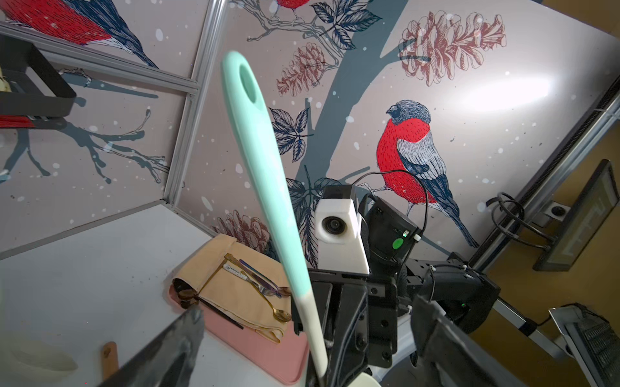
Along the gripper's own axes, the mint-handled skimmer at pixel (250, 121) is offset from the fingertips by 0.023 meters to the left, 0.072 meters up and 0.025 meters forward.
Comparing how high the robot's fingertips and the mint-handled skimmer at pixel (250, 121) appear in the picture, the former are lower.
